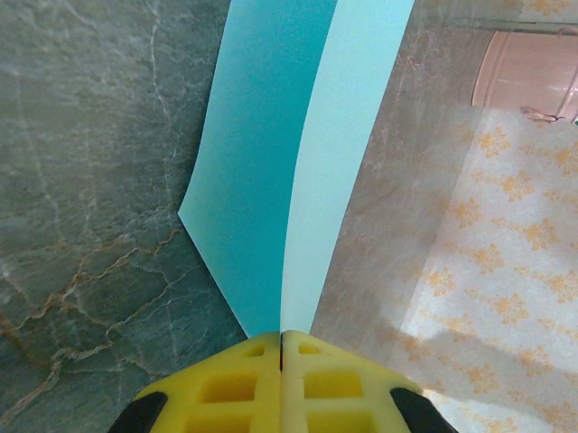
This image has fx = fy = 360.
From where the camera stands, is point [77, 262] or point [558, 183] closer?
point [77, 262]
Estimate how far point [542, 23] lies from point [185, 23] in the physical scene. Give it in millimeters.
788
Point [489, 392] is how far from point [558, 183], in millimeters?
390
As seen in the photo, which lies farther from the camera: point [185, 23] or point [542, 23]?
point [542, 23]
